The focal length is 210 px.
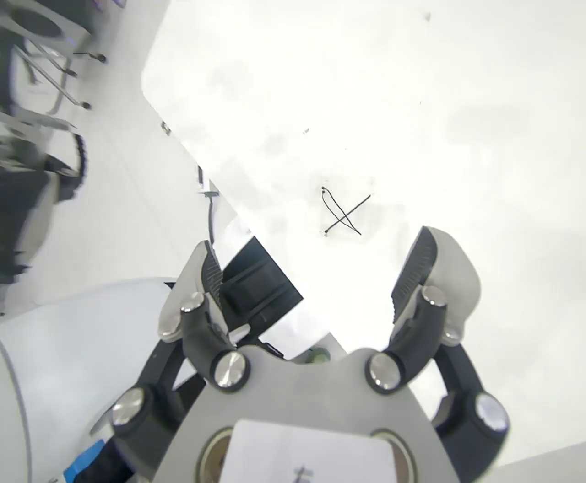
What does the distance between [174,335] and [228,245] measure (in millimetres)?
828

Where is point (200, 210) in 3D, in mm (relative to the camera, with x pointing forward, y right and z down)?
(1435, -778, -109)

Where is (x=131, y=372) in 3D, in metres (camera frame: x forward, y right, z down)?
(0.312, -0.274, 0.224)

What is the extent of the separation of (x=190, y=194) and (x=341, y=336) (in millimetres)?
1511

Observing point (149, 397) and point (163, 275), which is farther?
point (163, 275)

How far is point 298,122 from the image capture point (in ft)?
1.137

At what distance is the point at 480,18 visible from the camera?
23.8cm

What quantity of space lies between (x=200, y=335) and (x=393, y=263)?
0.277 meters

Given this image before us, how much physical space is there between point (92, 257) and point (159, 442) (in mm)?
3087

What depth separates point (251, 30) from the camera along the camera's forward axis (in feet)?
1.226

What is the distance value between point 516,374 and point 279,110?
50.4 cm

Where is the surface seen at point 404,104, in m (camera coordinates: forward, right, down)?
(0.278, 0.128, -0.165)

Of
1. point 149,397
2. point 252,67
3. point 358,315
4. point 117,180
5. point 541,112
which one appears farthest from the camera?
point 117,180

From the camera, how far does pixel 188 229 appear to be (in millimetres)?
1506

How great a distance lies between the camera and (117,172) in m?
1.851

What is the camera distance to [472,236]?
0.256 m

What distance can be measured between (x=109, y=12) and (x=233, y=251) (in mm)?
2587

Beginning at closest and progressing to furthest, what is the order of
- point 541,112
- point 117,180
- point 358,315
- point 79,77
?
point 541,112
point 358,315
point 117,180
point 79,77

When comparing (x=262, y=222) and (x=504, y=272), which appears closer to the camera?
(x=504, y=272)

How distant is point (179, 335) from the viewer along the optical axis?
7.7 centimetres

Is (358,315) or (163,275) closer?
(358,315)

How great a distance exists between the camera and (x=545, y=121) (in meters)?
0.221

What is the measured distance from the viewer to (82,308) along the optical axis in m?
0.316
